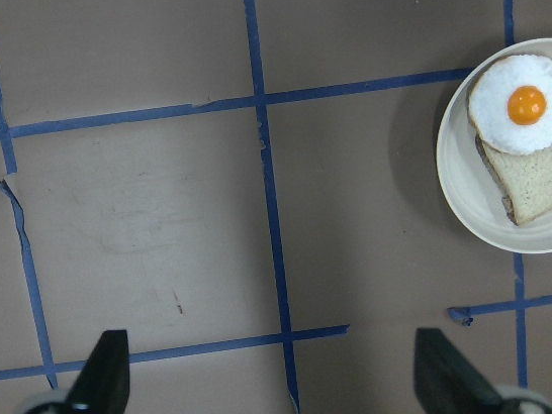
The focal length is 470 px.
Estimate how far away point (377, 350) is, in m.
0.479
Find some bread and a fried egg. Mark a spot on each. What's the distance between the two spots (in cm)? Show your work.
Bread: at (524, 176), depth ≈ 43.9 cm
Fried egg: at (510, 100), depth ≈ 41.8 cm
Offset in the image plane ≈ 7.3 cm
Depth offset = 43.9 - 41.8 = 2.1 cm
Straight-line distance = sqrt(offset in the image plane^2 + depth offset^2) = sqrt(7.3^2 + 2.1^2) = 7.6 cm
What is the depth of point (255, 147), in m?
0.447
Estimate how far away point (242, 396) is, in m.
0.481
